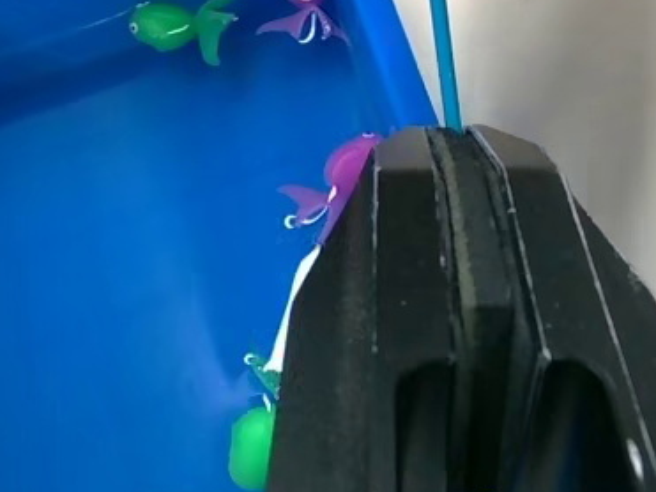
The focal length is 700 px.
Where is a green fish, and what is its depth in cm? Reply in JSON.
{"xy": [163, 27], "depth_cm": 24.8}
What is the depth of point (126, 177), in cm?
24.6
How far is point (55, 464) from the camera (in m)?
0.212
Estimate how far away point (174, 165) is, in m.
0.246
